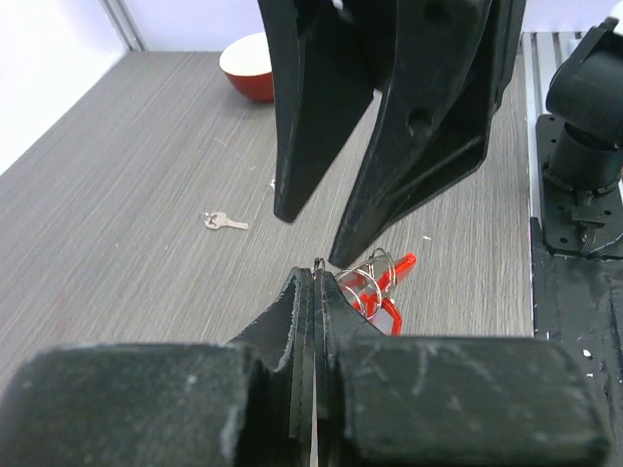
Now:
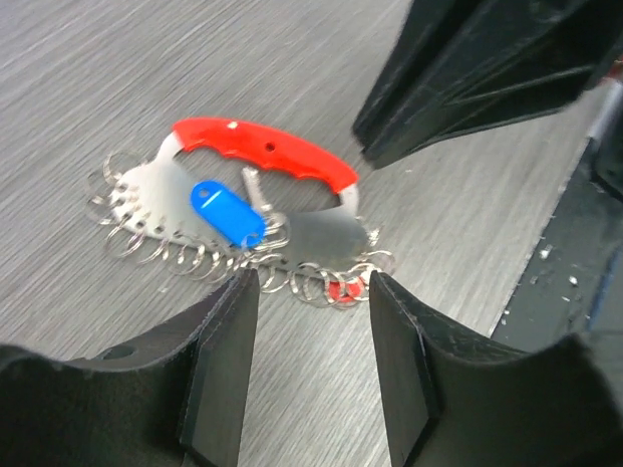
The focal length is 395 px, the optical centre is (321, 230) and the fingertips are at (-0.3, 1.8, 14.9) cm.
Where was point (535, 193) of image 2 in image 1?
[509, 294]
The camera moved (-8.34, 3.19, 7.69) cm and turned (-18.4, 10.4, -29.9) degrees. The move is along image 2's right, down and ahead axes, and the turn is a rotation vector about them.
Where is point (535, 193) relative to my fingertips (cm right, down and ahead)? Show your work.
Same point in image 1: (509, 294)
Lens distortion: small
With the camera's turn undone = (509, 294) rotated by (18.4, -10.4, 29.9) degrees = (405, 232)
Parallax in x = 405 - 535 = -130 px
Pixels from centre = 405 - 321 = 84 px
Depth = (focal length * move right - pixels from centre * move ahead) / parallax = (395 * (-8.34) - 84 * 7.69) / (-130) = (-3294.3 - 645.96) / (-130) = -3940.26 / (-130) = 30.3 cm
Right of the camera = (x - centre x) * depth / focal length = (535 - 321) * 30.3 / 395 = 16.4 cm
Down from the camera = (y - centre y) * depth / focal length = (193 - 230) * 30.3 / 395 = -2.8 cm
Offset = (right, down, depth) - fingertips = (16.4, -2.8, 30.3) - (-0.3, 1.8, 14.9) = (16.7, -4.6, 15.4) cm
Would the fingertips close on that exact spot? no
